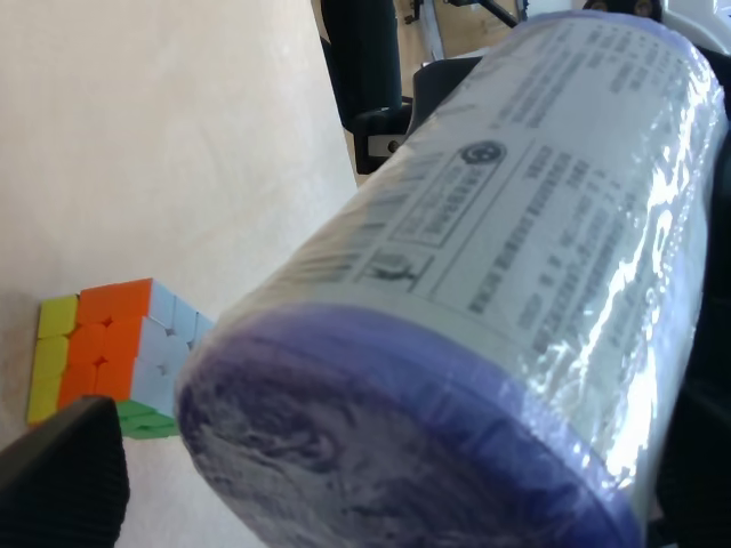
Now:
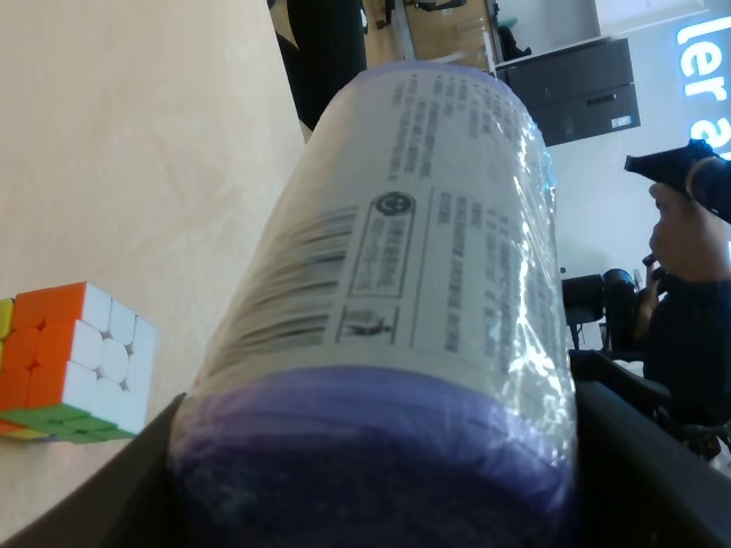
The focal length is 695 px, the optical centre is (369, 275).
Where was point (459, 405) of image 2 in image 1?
moved
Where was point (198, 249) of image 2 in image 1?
[245, 245]
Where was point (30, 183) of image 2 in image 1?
[90, 179]
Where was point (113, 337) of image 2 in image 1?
[177, 334]
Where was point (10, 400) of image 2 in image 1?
[78, 396]
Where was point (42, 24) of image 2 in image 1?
[100, 20]
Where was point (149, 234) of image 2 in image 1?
[200, 230]
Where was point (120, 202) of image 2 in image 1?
[173, 198]
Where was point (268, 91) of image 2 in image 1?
[311, 87]
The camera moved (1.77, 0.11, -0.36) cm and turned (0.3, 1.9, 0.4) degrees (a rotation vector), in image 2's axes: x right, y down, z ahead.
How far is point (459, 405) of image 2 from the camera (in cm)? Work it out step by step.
In image 1: it moved, so can't triangulate
Depth: about 7.2 cm
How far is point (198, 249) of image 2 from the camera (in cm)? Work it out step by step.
In image 1: (245, 245)
Lens distortion: small
Without the rotation = (245, 245) rotated by (-0.3, -1.9, -0.4) degrees = (221, 249)
Shift in x = 221 - 198 = 23 px
Pixels from centre = 221 - 369 = -148 px
Depth = (focal length * move right - pixels from centre * move ahead) / shift = (695 * 1.77 - (-148) * (-0.36)) / 23 = (1230.15 - 53.28) / 23 = 1176.87 / 23 = 51.2 cm
